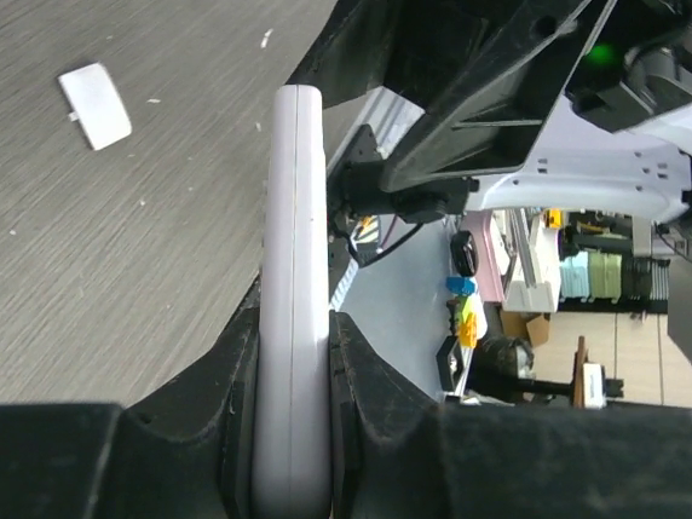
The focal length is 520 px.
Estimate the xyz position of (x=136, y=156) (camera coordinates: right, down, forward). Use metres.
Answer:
(-0.148, -0.072, 0.354)

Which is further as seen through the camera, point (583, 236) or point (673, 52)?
point (583, 236)

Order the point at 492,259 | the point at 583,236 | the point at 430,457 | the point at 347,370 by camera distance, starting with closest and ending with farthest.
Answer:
1. the point at 430,457
2. the point at 347,370
3. the point at 492,259
4. the point at 583,236

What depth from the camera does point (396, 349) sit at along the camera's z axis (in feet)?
2.41

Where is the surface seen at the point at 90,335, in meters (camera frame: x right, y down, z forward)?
(-0.163, 0.049, 0.319)

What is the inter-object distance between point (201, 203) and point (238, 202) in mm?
46

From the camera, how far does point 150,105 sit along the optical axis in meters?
0.36

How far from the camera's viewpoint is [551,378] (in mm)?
4145

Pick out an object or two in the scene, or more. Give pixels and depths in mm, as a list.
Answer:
- white battery cover [94,104]: 321 mm
- remote control [295,202]: 138 mm

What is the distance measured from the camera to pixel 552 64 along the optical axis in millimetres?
214

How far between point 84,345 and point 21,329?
4.2cm

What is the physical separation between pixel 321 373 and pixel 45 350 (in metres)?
0.25

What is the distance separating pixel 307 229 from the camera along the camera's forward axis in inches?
5.27

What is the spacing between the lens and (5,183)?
0.27 m

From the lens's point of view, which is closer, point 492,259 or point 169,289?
point 169,289

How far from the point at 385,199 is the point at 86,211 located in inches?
13.17

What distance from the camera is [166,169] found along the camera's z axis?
0.38 m

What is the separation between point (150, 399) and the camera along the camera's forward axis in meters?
0.08
